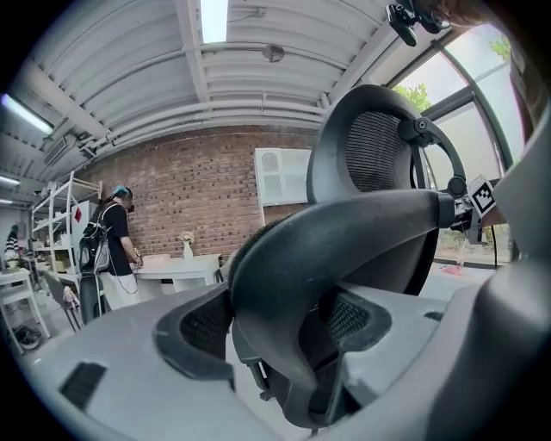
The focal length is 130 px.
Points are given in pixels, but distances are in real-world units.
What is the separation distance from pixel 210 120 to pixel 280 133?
3.376ft

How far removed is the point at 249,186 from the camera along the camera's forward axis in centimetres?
165.8

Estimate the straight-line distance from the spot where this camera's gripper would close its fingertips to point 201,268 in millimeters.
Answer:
1176

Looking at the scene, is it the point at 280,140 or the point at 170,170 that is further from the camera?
the point at 280,140

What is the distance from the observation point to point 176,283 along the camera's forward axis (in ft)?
3.047

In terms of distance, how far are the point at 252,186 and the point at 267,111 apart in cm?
106.0

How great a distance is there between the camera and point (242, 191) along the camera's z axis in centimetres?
163.5

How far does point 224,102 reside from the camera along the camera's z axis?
46.77 inches

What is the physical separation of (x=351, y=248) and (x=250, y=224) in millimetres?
1628

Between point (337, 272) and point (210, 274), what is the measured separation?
127.6cm

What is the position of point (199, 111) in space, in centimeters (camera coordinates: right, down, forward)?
(-101.2, -140.1, 126.1)

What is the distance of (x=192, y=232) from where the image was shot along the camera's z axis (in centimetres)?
146.5

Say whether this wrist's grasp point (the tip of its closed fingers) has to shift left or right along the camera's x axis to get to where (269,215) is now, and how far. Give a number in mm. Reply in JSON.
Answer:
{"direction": "left", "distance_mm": 101}

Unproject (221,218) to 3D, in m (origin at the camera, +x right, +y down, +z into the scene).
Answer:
(-0.693, -0.006, 1.560)

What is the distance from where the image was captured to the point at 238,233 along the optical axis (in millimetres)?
1600

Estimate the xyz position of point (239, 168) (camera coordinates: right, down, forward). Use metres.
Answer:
(-0.496, -0.674, 1.638)

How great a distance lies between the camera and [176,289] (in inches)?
36.07

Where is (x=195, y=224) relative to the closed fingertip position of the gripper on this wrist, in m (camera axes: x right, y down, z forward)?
(-1.023, 0.016, 1.370)

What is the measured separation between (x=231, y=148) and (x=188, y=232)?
1229 mm

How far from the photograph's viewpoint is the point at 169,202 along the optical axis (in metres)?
1.402

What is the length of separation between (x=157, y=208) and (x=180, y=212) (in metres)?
0.359

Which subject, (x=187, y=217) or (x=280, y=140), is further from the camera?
(x=280, y=140)

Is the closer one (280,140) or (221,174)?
(221,174)

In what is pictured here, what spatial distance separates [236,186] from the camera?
161.9cm

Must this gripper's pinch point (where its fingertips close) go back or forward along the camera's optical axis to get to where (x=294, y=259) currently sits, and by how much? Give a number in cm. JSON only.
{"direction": "back", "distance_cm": 5.0}
